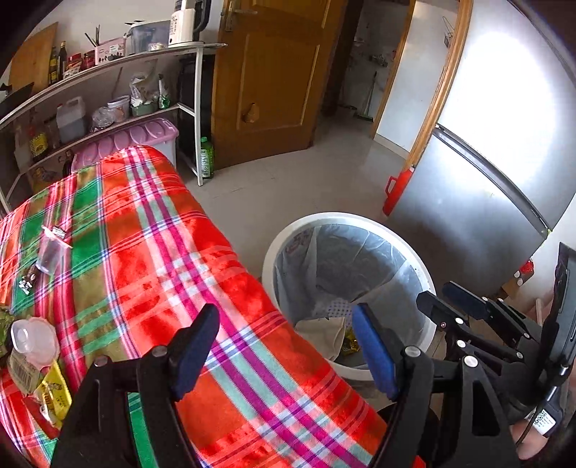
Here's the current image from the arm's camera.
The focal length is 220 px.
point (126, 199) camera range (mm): 217
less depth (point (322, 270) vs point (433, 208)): point (322, 270)
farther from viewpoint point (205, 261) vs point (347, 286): point (347, 286)
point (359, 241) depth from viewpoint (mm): 352
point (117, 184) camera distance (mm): 232
